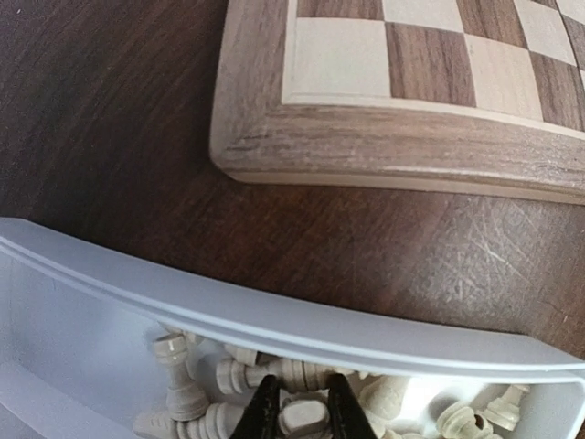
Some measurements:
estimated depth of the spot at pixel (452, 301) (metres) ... 0.107
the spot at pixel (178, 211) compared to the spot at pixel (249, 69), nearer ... spot at pixel (249, 69)
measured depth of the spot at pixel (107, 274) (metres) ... 0.080
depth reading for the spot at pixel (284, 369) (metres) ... 0.092
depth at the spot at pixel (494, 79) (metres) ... 0.083
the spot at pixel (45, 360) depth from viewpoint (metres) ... 0.112
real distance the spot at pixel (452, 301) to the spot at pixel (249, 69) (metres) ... 0.110
